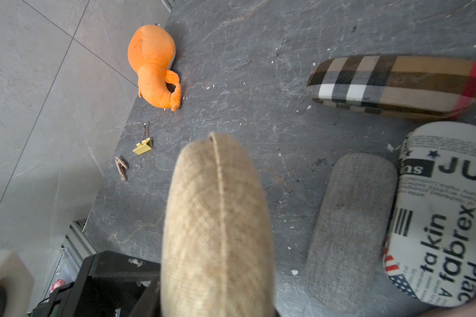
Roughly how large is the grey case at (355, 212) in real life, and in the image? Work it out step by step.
True size ≈ 16.0 cm
Endpoints: (331, 308), (370, 154)
Size in pixels = √((370 − 331)² + (308 − 154)²) = 159 px
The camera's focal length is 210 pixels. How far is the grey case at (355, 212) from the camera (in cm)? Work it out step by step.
Depth = focal length × true size / size in pixels = 210 × 16.0 / 159 = 21.1 cm
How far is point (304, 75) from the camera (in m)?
0.328
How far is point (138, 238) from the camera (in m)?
0.450
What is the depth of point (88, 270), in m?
0.151
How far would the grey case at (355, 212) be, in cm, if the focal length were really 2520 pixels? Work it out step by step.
Depth = focal length × true size / size in pixels = 2520 × 16.0 / 159 = 253.6 cm
